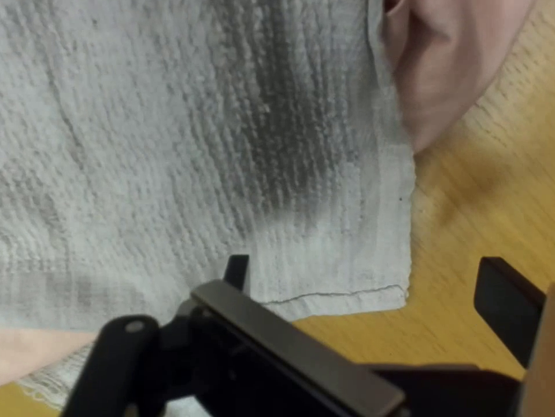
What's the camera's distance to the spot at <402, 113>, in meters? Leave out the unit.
0.148
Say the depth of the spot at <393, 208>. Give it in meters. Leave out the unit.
0.178
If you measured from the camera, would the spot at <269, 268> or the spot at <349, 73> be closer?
spot at <349, 73>
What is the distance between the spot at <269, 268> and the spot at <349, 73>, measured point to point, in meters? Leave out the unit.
0.098
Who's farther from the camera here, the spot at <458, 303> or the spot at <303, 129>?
spot at <458, 303>
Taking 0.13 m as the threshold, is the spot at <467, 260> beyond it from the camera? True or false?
True.
